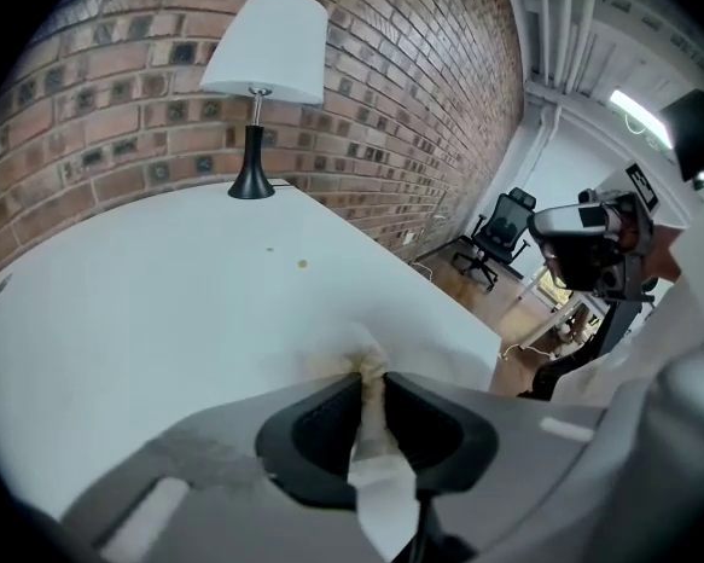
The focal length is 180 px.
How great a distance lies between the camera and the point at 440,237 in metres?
1.881

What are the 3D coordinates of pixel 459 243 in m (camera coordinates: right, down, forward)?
(1.712, -0.617, 2.615)

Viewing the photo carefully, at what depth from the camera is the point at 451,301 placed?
0.226m

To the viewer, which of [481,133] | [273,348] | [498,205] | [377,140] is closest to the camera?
[273,348]

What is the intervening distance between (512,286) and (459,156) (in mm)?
2067

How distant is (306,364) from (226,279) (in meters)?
0.120

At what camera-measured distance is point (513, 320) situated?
1480 mm

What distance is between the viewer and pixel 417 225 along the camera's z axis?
4.168 ft

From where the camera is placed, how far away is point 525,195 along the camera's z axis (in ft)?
4.982

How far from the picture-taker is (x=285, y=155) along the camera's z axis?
42.6cm

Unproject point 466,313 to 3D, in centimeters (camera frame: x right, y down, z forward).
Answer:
(15.1, 4.3, 21.4)

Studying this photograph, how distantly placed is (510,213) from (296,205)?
2.461m

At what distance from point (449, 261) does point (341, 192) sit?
1872mm

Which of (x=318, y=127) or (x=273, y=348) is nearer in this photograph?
(x=273, y=348)

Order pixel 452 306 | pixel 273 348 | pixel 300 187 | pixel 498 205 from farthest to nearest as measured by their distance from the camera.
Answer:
1. pixel 498 205
2. pixel 300 187
3. pixel 452 306
4. pixel 273 348

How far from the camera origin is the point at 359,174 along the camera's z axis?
63.6 cm

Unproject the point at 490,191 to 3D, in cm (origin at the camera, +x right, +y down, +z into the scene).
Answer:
(211.0, -140.5, 219.9)

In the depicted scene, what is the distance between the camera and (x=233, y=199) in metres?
0.306

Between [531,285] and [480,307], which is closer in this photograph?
[480,307]

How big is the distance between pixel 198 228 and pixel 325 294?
8.51 inches

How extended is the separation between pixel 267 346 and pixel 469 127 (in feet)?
5.144

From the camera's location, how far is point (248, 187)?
0.314m

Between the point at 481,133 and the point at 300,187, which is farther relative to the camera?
the point at 481,133
